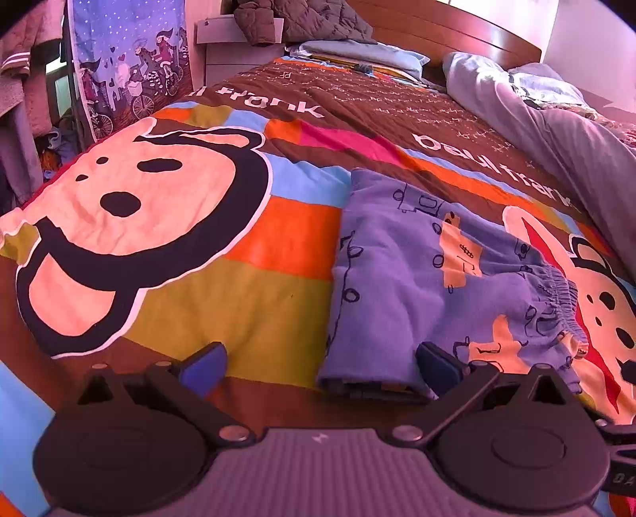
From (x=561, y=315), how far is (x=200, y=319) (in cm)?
25.0

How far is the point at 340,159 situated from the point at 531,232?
0.914 feet

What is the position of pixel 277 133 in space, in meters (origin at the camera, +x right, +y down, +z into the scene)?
(-0.062, -0.202, 0.382)

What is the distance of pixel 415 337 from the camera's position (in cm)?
15.2

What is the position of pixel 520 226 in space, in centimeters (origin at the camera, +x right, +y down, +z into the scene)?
(27.0, -6.7, 33.1)

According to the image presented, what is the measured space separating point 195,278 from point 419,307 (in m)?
0.138

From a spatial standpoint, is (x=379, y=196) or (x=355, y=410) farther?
(x=379, y=196)

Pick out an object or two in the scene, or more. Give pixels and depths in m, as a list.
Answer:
- colourful bedspread [254,290]: 0.182 m
- printed blue cloth [127,67]: 0.591 m
- pants [417,286]: 0.178 m

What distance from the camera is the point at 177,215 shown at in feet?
0.700

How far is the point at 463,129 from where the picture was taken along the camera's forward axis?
633 mm

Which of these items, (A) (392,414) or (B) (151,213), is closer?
(A) (392,414)

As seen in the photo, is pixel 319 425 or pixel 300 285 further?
pixel 300 285

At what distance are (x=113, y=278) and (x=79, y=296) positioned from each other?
0.028m

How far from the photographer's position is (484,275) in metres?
0.200

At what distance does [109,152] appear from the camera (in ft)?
0.816

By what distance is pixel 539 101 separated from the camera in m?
0.829

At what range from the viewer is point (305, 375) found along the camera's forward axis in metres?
0.146

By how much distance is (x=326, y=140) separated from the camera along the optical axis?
0.387 m
